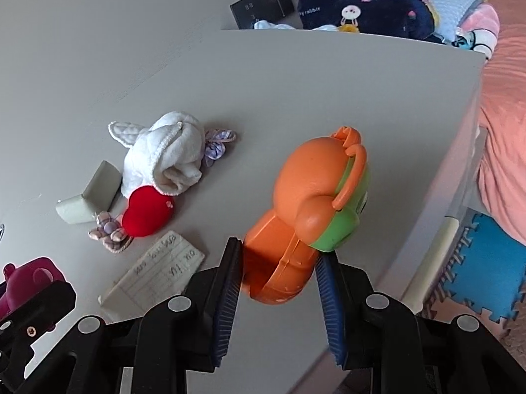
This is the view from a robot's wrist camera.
1. Width of the orange toy please.
28 mm, roughly.
2. So how far away from us is the orange toy in this picture?
93 mm, roughly.
